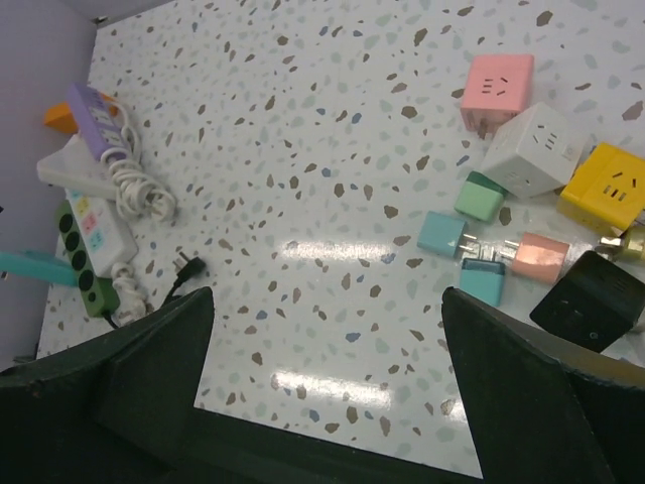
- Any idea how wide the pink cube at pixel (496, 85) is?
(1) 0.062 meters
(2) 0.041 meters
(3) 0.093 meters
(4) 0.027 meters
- 1
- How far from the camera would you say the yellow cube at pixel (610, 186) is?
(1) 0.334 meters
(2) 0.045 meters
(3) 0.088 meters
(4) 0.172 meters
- 1
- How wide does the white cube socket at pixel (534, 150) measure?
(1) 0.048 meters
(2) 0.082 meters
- 2
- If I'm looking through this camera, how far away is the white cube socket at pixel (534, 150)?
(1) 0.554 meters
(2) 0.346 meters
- 2
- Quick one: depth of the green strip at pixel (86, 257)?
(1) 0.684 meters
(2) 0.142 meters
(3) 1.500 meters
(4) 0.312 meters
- 1
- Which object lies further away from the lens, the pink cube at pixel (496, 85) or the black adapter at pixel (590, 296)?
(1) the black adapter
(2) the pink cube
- 2
